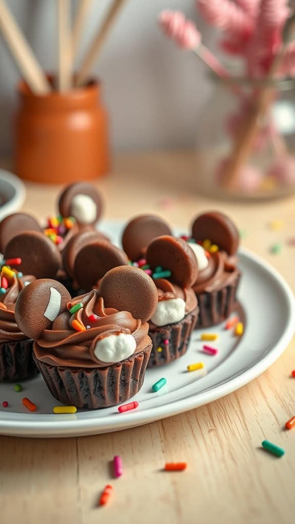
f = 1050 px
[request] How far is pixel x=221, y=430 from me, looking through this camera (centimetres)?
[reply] Estimated at 47.9 cm.
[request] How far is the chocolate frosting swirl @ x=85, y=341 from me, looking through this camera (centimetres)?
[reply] Estimated at 47.7 cm.
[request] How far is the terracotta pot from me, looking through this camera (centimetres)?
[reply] Estimated at 77.2 cm.
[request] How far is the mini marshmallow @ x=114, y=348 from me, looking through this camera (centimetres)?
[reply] Estimated at 46.8 cm.
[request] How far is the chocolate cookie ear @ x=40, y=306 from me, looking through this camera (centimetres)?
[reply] Estimated at 48.1 cm.
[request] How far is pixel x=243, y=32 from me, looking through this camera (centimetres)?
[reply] Estimated at 71.4 cm.
